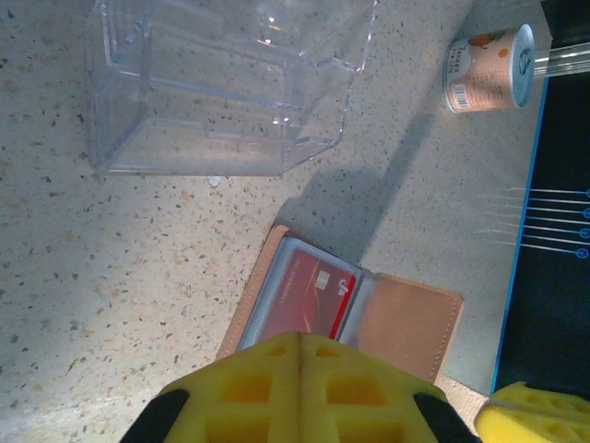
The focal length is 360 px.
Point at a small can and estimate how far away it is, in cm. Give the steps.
Pixel: (489, 66)
Edges: (443, 72), (533, 64)
Apparent span = √((533 - 443)² + (72 - 64)²) = 90 px
Actual span ≈ 9.0 cm
Depth = focal length · actual span / apparent span = 360 · 9.0 / 90 = 36.0 cm
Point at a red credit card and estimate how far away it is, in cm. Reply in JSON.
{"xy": [312, 297], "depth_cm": 21.9}
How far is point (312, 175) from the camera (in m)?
0.239
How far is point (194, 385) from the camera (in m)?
0.065
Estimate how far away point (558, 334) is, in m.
0.627
